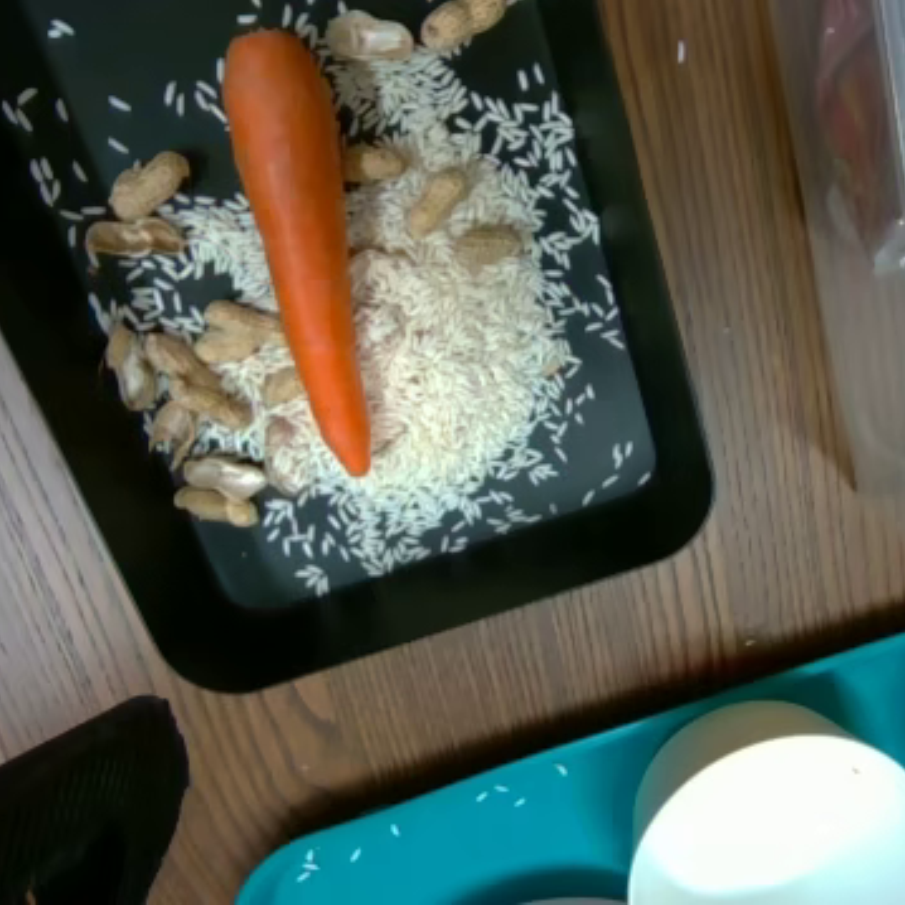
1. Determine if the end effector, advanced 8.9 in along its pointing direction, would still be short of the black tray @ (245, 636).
no
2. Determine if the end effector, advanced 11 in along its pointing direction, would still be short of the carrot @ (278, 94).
no
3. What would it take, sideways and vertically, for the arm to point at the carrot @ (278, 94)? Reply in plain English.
Needs 3.3 in left and 2.4 in up to point at the carrot @ (278, 94).
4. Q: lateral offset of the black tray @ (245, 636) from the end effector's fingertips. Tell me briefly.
4.6 in left, roughly.
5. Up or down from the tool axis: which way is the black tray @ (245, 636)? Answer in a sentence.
In the gripper's own frame, pointing straight at the black tray @ (245, 636) requires the gripper to move down.
